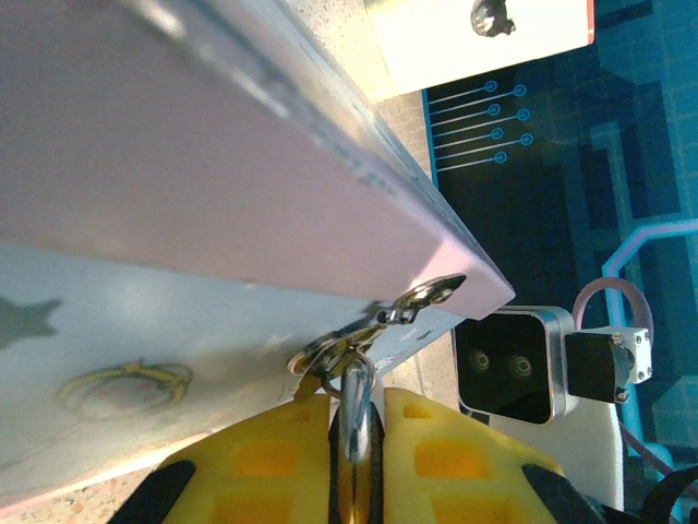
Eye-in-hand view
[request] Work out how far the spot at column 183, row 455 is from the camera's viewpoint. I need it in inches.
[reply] Close to 2.6 inches.
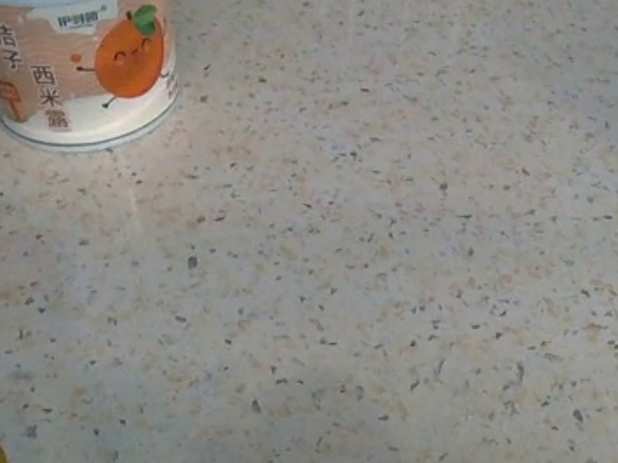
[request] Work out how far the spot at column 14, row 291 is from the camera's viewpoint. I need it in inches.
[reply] Close to 8.5 inches.
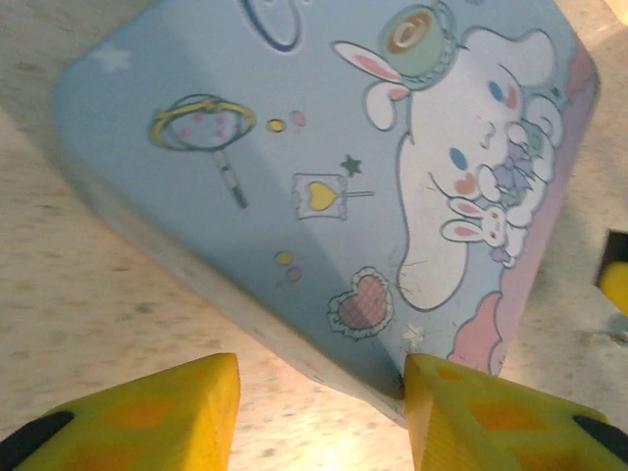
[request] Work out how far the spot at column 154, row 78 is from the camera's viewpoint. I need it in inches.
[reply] Close to 3.1 inches.
